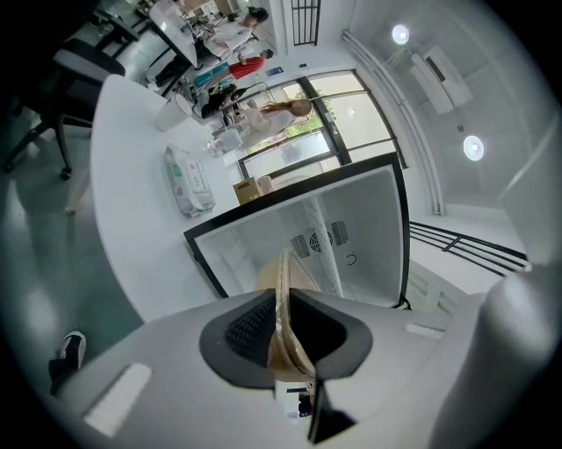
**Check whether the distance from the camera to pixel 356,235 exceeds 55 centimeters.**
No.

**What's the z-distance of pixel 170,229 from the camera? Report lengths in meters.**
About 0.24 meters.

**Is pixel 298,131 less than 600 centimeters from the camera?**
Yes.

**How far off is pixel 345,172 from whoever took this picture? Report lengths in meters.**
The depth is 0.20 meters.

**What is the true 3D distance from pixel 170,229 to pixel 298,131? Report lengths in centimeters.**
It comes to 366 centimeters.

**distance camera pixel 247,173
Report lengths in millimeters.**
The depth is 3221 millimeters.

